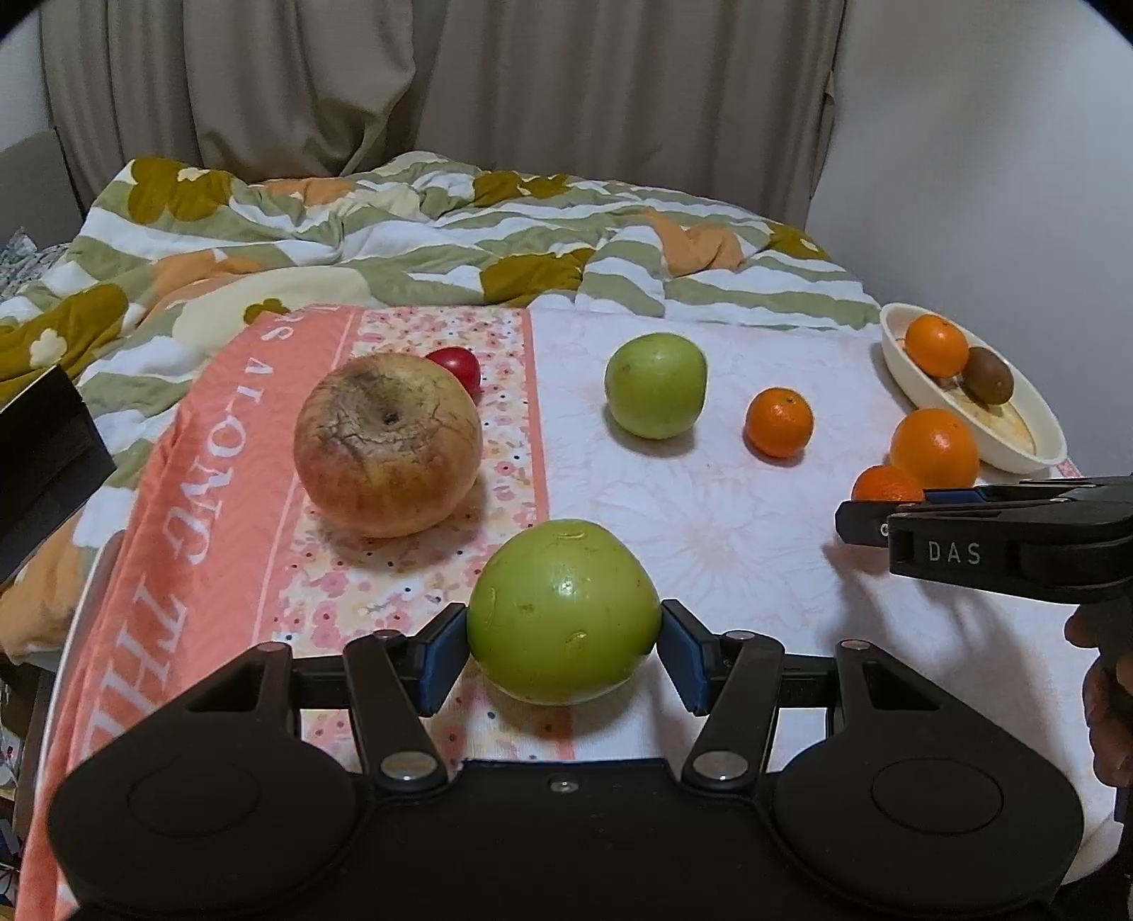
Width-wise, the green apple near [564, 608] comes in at 2.0 in.
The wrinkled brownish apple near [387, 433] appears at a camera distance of 6.7 in.
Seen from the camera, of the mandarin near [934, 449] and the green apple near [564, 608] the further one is the mandarin.
